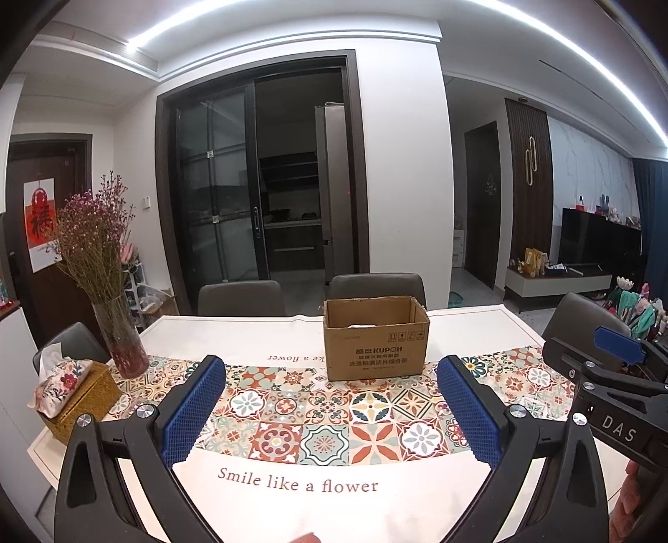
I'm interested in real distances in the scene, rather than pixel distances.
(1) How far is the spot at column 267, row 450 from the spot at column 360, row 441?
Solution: 17.2 cm.
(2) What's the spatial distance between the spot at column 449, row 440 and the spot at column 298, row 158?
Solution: 367.0 cm.
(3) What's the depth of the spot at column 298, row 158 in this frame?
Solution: 332.6 cm.
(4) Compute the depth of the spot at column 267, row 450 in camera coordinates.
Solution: 39.1 cm.
